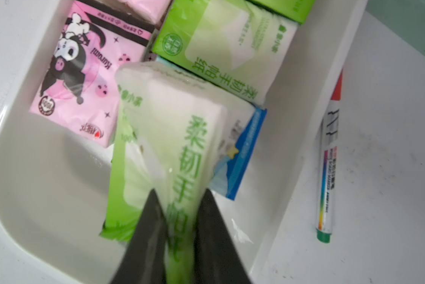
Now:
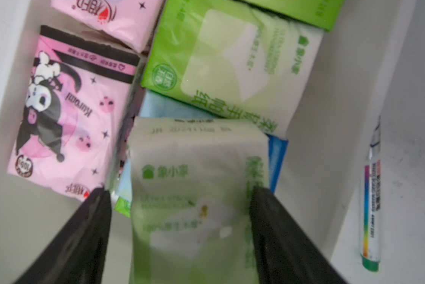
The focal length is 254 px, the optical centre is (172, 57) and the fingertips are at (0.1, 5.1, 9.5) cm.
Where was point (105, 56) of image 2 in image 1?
[127, 22]
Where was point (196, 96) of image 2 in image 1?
[196, 62]
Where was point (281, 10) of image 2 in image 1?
[268, 4]
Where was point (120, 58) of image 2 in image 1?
[139, 25]
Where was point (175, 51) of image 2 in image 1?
[183, 24]
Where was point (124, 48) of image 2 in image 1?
[143, 19]
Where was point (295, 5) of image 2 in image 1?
[278, 1]
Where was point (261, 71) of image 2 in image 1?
[249, 47]
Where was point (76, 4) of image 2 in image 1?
out of view
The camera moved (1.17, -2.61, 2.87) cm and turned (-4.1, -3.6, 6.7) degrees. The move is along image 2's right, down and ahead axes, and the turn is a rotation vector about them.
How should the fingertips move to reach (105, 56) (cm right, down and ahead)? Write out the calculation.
Same point in image 1: (127, 22)
Lens distortion: small
Without the rotation = (127, 22) rotated by (4.1, 3.6, -6.7) degrees = (138, 8)
Shift in y = 8 - 56 = -48 px
Pixels from centre = 8 - 57 = -49 px
Depth = (focal length * move down - pixels from centre * move ahead) / shift = (254 * (-2.61) - (-49) * 2.87) / (-48) = (-662.94 - (-140.63)) / (-48) = -522.31 / (-48) = 10.9 cm
Right of the camera = (x - centre x) * depth / focal length = (105 - 172) * 10.9 / 254 = -2.9 cm
Down from the camera = (y - centre y) * depth / focal length = (56 - 57) * 10.9 / 254 = 0.0 cm
From the fingertips = (right, down, depth) - fingertips = (-2.9, 0.0, 10.9) - (0.1, 5.1, 9.5) = (-3.0, -5.1, 1.4) cm
If I closed now, would that point be between the fingertips? no
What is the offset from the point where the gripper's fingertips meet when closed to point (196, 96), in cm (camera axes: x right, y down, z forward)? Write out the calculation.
Same point in image 1: (196, 62)
Lens distortion: small
Without the rotation = (196, 62) rotated by (4.1, 3.6, -6.7) degrees = (212, 40)
Shift in y = 40 - 96 = -56 px
Pixels from centre = 40 - 57 = -17 px
Depth = (focal length * move down - pixels from centre * move ahead) / shift = (254 * (-2.61) - (-17) * 2.87) / (-56) = (-662.94 - (-48.79)) / (-56) = -614.15 / (-56) = 11.0 cm
Right of the camera = (x - centre x) * depth / focal length = (196 - 172) * 11.0 / 254 = 1.0 cm
Down from the camera = (y - centre y) * depth / focal length = (96 - 57) * 11.0 / 254 = 1.7 cm
From the fingertips = (right, down, depth) - fingertips = (1.0, 1.7, 11.0) - (0.1, 5.1, 9.5) = (0.9, -3.4, 1.5) cm
If I closed now, would that point be between the fingertips? no
